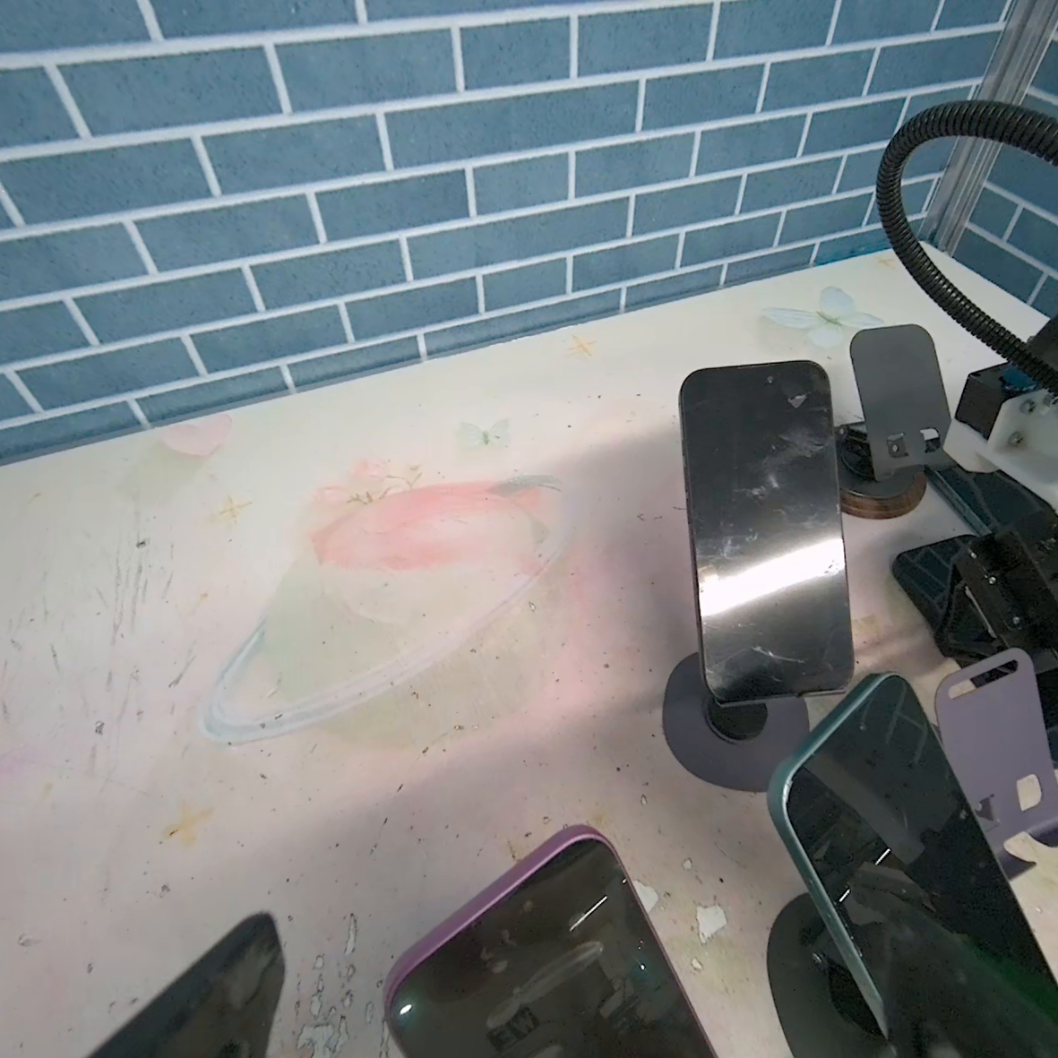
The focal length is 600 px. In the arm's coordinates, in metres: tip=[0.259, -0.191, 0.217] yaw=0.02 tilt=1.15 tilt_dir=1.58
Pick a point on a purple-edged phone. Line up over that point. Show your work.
Purple-edged phone: at (535, 987)
Spot straight below the gripper: (557, 1016)
Offset right in the picture ≈ -0.006 m
Offset up in the picture ≈ 0.006 m
Picture right, in the arm's axes = (cos(yaw), sin(yaw)) = (cos(0.02), sin(0.02)) = (1.000, 0.020)
Picture up, in the arm's axes = (-sin(yaw), cos(yaw)) = (-0.020, 1.000)
Move = offset right × picture right + offset up × picture up = -0.006 × (1.000, 0.020) + 0.006 × (-0.020, 1.000) = (-0.006, 0.006) m
New position = tip + move = (0.259, -0.191) + (-0.006, 0.006) = (0.253, -0.185) m
Length of the move = √((-0.006)² + 0.006²) = 0.008 m
Lined up to begin with (within 0.02 m)? 0.008 < 0.02, so yes
